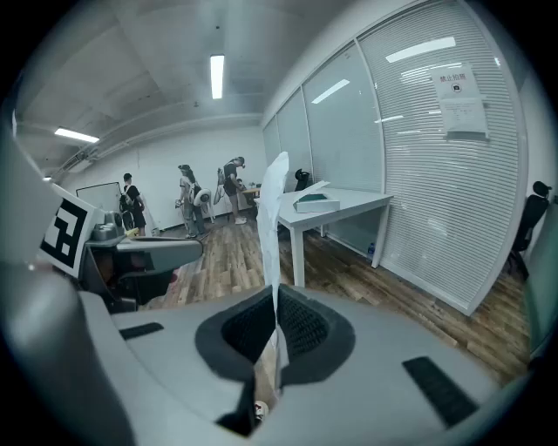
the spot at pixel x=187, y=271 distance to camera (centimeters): 148.3
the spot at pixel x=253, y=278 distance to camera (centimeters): 130.2
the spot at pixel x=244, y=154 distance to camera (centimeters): 349.4
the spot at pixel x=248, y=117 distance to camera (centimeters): 297.1
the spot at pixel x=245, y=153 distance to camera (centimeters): 349.9
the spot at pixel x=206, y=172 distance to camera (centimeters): 329.9
